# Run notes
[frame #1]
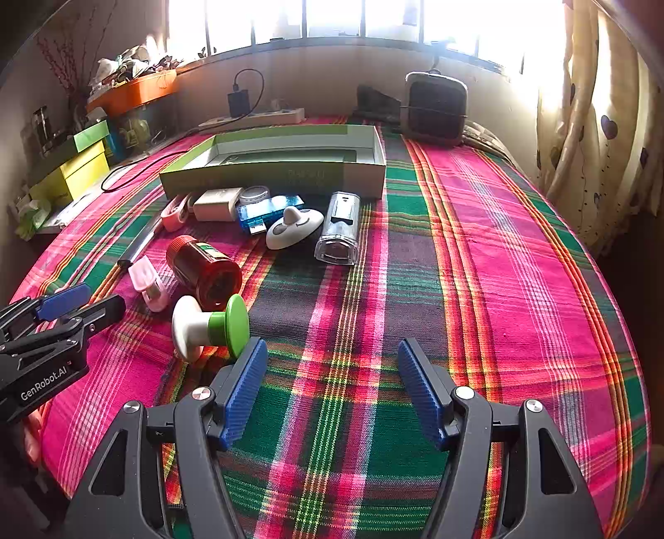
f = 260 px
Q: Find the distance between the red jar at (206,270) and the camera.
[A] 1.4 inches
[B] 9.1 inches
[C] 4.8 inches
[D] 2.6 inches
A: C
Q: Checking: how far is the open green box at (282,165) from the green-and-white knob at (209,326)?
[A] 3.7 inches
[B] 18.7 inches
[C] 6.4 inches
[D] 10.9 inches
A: C
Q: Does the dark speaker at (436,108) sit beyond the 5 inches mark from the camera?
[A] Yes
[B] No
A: A
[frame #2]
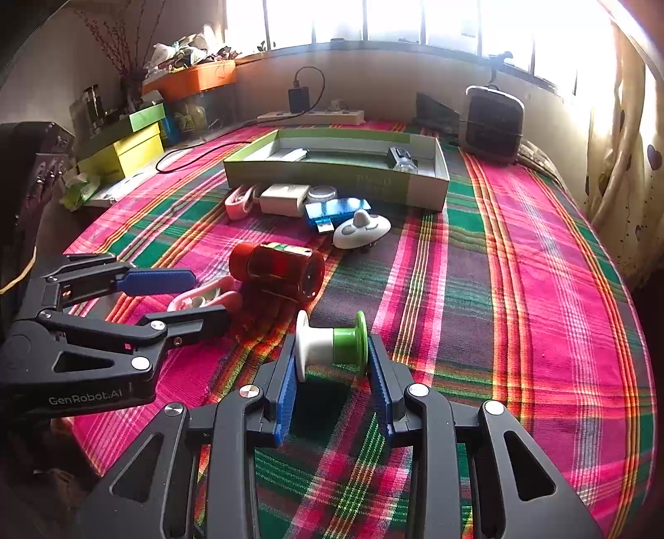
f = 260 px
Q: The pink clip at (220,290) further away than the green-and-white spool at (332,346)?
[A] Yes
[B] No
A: A
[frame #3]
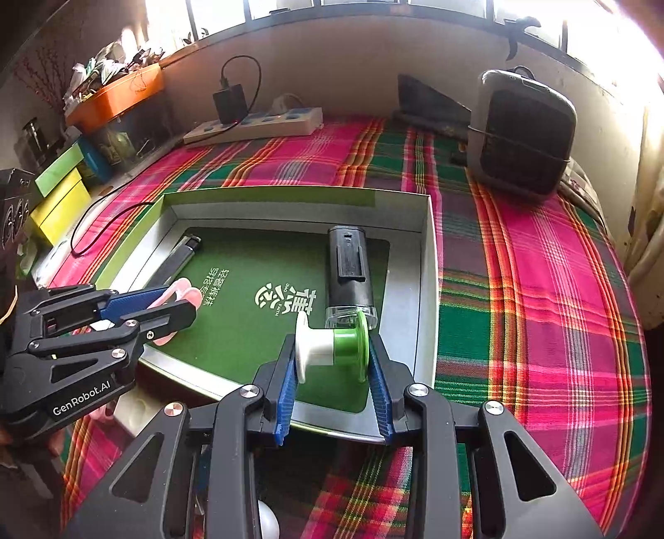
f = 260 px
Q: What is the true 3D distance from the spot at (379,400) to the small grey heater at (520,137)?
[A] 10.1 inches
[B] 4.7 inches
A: A
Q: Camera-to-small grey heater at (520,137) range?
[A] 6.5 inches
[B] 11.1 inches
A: A
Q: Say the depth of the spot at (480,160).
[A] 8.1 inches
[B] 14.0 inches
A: A
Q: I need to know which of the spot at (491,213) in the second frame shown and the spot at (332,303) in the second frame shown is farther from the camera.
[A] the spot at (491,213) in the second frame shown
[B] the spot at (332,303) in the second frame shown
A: A
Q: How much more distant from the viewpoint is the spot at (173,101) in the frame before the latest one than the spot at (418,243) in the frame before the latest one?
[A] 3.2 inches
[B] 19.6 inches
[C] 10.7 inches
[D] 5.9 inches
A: C
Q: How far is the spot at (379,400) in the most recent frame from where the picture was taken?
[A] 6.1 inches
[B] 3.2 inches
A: B
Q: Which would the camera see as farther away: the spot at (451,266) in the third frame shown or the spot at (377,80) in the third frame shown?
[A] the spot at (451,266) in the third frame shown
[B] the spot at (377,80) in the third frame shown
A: B
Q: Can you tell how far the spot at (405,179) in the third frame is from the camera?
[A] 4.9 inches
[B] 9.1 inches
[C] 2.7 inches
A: B
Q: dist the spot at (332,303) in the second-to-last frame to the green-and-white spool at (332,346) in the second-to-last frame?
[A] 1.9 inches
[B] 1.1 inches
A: A
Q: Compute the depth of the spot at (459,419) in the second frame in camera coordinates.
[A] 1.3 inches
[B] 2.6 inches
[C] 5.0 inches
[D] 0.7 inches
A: B
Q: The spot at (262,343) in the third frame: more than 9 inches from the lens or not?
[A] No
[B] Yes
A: A
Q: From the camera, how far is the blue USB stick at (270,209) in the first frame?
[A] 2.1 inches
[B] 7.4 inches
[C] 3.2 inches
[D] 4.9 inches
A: B
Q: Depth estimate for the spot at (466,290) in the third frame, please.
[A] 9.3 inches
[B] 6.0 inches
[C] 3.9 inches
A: B
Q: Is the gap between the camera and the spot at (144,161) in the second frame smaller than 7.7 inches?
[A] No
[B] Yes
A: A
